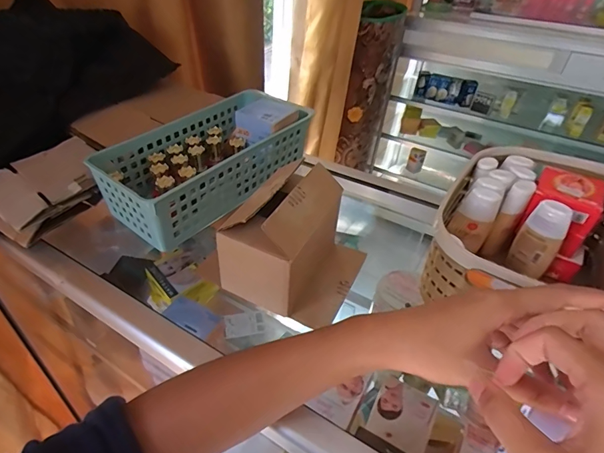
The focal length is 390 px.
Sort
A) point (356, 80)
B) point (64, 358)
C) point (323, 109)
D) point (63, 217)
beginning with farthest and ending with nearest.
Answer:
point (356, 80), point (323, 109), point (64, 358), point (63, 217)

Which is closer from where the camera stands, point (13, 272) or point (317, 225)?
point (317, 225)

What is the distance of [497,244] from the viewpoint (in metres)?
0.459

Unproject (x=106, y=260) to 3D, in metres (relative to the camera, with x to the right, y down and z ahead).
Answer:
(-0.395, 0.069, 0.751)

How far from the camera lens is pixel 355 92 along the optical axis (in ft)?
4.624

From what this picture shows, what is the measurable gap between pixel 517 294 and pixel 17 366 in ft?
3.454

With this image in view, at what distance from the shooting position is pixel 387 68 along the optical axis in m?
1.435

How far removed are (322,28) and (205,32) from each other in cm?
45.6

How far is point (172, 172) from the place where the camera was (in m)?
0.471

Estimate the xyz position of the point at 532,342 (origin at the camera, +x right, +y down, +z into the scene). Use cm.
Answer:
(12.4, 6.3, 22.6)

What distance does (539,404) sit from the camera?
247mm

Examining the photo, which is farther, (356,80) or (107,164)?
(356,80)

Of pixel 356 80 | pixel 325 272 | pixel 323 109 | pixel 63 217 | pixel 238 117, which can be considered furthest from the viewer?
pixel 356 80

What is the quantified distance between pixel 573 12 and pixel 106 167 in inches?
65.64

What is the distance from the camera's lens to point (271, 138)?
50.3 centimetres

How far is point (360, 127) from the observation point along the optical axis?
1.536m

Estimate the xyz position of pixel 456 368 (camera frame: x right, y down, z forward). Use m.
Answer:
(0.097, 0.091, 0.260)

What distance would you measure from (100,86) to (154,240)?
0.292m

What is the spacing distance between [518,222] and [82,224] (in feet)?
2.379

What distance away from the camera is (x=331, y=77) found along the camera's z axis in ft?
3.871

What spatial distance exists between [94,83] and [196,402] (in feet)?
1.635

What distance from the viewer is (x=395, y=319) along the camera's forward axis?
28.2cm

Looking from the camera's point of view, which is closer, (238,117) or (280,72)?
(238,117)
